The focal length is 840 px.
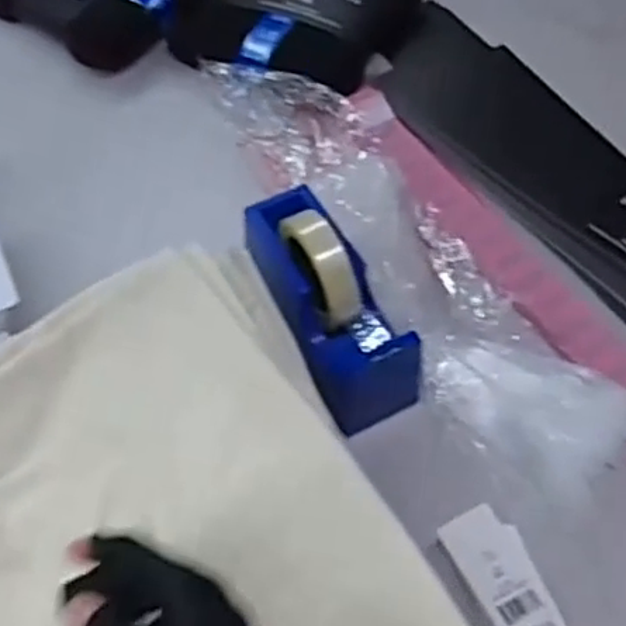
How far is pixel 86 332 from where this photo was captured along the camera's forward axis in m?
0.628

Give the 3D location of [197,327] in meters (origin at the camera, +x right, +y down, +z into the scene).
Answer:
(-0.086, 0.010, 0.616)

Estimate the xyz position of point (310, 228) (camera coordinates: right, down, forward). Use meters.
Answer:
(-0.003, -0.072, 0.708)

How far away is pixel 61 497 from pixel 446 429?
0.333 metres

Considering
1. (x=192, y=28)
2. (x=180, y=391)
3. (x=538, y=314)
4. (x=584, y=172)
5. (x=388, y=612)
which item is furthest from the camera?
(x=192, y=28)

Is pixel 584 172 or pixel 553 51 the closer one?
pixel 584 172

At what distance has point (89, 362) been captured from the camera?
61.5 cm

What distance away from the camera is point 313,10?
0.994 m

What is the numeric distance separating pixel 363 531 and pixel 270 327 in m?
0.174

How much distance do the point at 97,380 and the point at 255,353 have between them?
11.8 centimetres

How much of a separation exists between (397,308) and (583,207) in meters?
0.232

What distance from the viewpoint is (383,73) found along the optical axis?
1.003m

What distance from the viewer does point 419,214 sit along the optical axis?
827 millimetres

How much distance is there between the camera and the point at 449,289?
77.7 centimetres

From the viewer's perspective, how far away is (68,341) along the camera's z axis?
625 millimetres

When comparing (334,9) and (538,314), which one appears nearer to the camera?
(538,314)

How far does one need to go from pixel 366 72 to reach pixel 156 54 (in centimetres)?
26.1

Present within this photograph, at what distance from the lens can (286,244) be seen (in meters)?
0.734

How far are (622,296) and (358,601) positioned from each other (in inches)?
16.87

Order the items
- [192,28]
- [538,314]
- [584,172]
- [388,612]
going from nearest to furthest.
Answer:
1. [388,612]
2. [538,314]
3. [584,172]
4. [192,28]

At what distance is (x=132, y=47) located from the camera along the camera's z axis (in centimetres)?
102.2

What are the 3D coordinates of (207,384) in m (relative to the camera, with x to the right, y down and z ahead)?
(-0.075, 0.051, 0.592)

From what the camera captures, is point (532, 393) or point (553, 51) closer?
point (532, 393)
